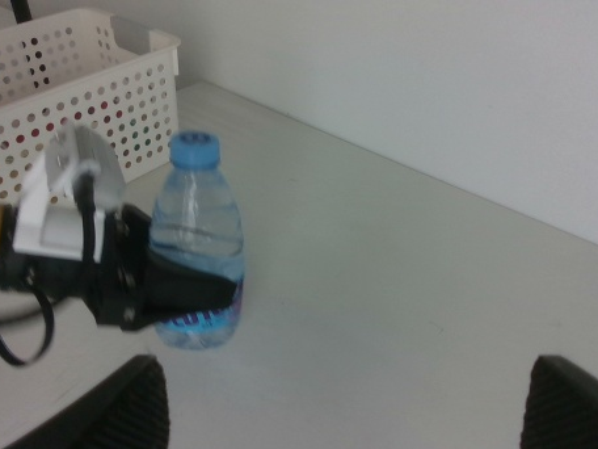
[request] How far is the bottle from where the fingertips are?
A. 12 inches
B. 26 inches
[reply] A
